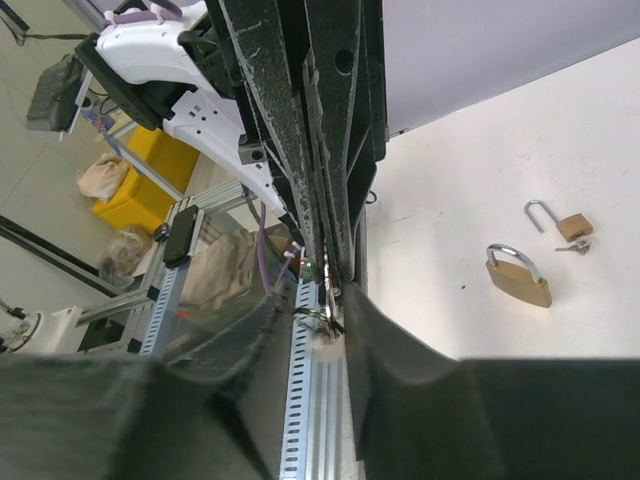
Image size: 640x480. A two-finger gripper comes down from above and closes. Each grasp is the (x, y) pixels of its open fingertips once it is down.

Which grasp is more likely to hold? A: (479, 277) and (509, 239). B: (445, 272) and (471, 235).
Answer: A

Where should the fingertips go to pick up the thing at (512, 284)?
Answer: [[483, 256], [551, 277]]

